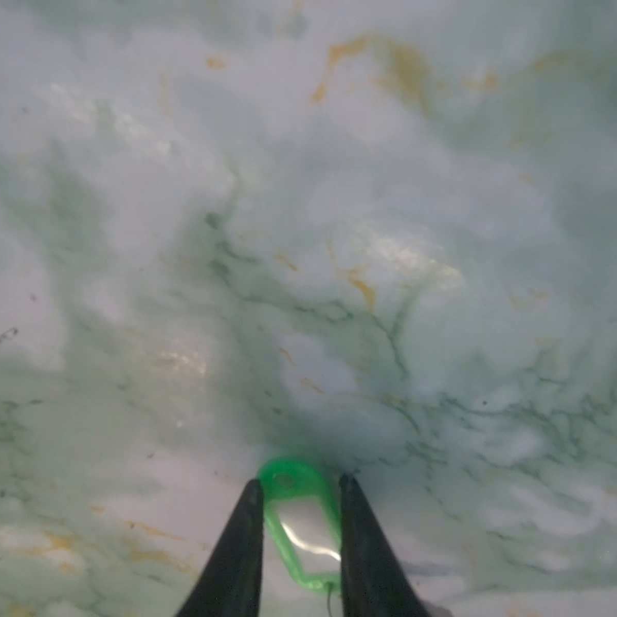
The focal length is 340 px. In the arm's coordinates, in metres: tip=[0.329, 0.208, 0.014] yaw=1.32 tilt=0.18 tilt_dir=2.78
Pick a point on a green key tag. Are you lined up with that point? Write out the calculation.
Green key tag: at (294, 483)
Where the gripper would land: (293, 485)
Error right in the image ≈ 0.000 m
Error up in the image ≈ 0.001 m
Image right, in the arm's axes = (cos(yaw), sin(yaw)) = (cos(1.32), sin(1.32)) = (0.248, 0.969)
Image up, in the arm's axes = (-sin(yaw), cos(yaw)) = (-0.969, 0.248)
Move = error right × image right + error up × image up = 0.000 × (0.248, 0.969) + 0.001 × (-0.969, 0.248) = (-0.001, 0.000) m
Goal = tip + move = (0.329, 0.208) + (-0.001, 0.000) = (0.328, 0.208) m
Length of the move = √((-0.001)² + 0.000²) = 0.001 m
Lined up (within 0.02 m)? 0.001 < 0.02, so yes
